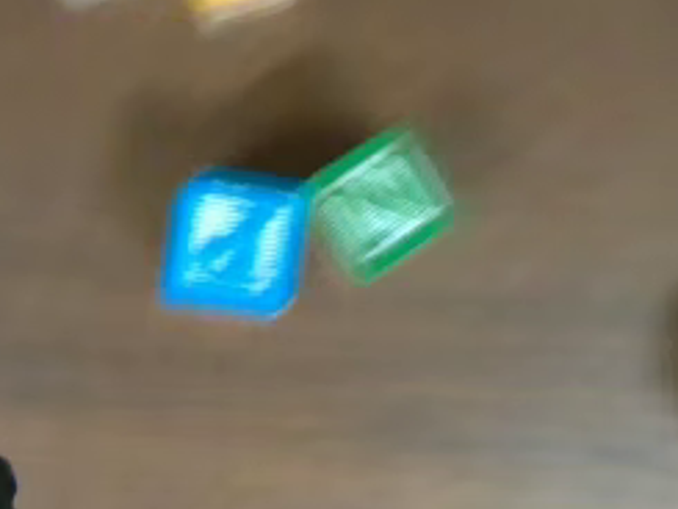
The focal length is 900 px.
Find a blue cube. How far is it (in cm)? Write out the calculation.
Location: (236, 250)
Opposite edges: (170, 234), (304, 253)
Apparent span = √((304 - 170)² + (253 - 234)²) = 135 px
Actual span ≈ 3.3 cm
Depth = focal length × actual span / apparent span = 900 × 3.3 / 135 = 22.0 cm
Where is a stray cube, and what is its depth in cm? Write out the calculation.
Location: (383, 206)
Opposite edges: (348, 157), (412, 253)
Apparent span = √((412 - 348)² + (253 - 157)²) = 115 px
Actual span ≈ 3.0 cm
Depth = focal length × actual span / apparent span = 900 × 3.0 / 115 = 23.5 cm
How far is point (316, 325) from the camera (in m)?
0.256
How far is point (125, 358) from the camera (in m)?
0.245
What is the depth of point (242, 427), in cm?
25.0
